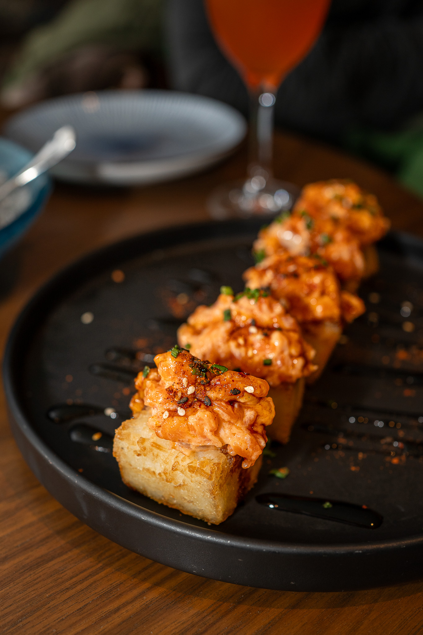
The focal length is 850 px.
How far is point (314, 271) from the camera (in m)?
0.373
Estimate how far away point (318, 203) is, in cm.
44.3
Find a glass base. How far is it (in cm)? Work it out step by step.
Location: (252, 199)
Opposite edges: (207, 204), (298, 192)
Size in pixels = sqrt((298 - 207)^2 + (204 - 192)^2) = 92 px
True size ≈ 5.7 cm
Depth = focal length * true size / size in pixels = 850 * 5.7 / 92 = 52.7 cm
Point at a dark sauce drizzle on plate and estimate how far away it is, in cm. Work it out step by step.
Location: (323, 509)
Opposite edges: (255, 496), (382, 521)
Size in pixels = sqrt((382 - 255)^2 + (521 - 496)^2) = 129 px
True size ≈ 4.6 cm
Depth = focal length * true size / size in pixels = 850 * 4.6 / 129 = 30.3 cm
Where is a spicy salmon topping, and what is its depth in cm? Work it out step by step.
Location: (205, 405)
Opposite edges: (137, 378), (264, 429)
Size in pixels = sqrt((264 - 137)^2 + (429 - 378)^2) = 137 px
True size ≈ 4.6 cm
Depth = focal length * true size / size in pixels = 850 * 4.6 / 137 = 28.5 cm
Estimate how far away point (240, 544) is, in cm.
27.0
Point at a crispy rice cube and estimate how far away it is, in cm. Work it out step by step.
Location: (181, 473)
Opposite edges: (114, 444), (242, 497)
Size in pixels = sqrt((242 - 114)^2 + (497 - 444)^2) = 139 px
True size ≈ 4.8 cm
Depth = focal length * true size / size in pixels = 850 * 4.8 / 139 = 29.4 cm
